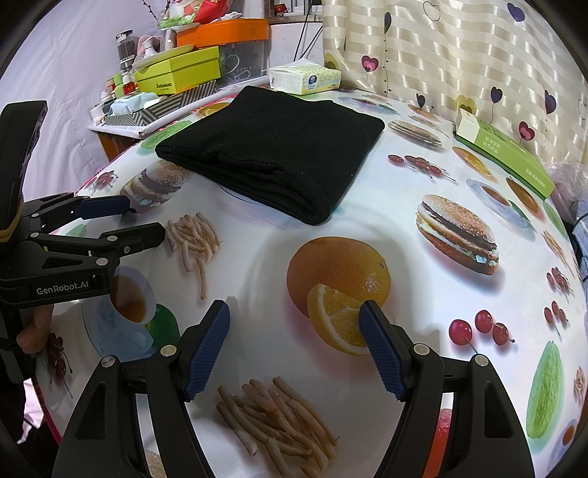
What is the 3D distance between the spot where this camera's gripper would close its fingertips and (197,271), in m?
0.067

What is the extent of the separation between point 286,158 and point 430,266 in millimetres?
129

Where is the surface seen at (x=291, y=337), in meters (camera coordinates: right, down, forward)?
(-0.001, 0.048, 0.114)

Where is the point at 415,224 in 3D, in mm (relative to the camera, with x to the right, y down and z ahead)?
(99, -18, 163)

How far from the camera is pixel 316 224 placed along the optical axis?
15.8 centimetres

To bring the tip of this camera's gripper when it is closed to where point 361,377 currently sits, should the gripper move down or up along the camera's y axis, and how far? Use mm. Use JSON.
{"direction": "down", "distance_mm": 31}

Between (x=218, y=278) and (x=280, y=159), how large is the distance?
0.094 m

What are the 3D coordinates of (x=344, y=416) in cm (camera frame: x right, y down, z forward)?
(2.6, 8.4, 8.7)

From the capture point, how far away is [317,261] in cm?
14.3

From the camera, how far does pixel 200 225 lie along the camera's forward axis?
163mm

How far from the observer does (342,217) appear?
6.52 inches

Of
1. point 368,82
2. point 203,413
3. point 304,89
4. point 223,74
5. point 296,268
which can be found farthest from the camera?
point 223,74

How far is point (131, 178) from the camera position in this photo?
0.214 m

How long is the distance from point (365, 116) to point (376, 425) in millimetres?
308

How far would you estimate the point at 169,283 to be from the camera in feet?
0.436

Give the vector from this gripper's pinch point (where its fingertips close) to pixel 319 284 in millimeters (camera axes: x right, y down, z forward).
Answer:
(15, -14, 3)

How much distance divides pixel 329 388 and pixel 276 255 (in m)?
0.087

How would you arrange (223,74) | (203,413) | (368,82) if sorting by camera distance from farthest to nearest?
(223,74) → (368,82) → (203,413)

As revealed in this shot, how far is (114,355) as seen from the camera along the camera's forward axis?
99 mm

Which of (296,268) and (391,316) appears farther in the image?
(296,268)

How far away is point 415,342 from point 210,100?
60.0 cm

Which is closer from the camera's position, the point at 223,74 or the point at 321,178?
the point at 321,178

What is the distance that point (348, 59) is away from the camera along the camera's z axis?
41.5 cm

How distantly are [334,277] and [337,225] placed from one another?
4.3cm

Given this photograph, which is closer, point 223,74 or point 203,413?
point 203,413

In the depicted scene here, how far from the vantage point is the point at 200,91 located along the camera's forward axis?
0.418 metres

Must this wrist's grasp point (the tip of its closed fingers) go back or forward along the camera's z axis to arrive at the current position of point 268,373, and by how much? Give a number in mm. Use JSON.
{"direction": "back", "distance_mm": 27}
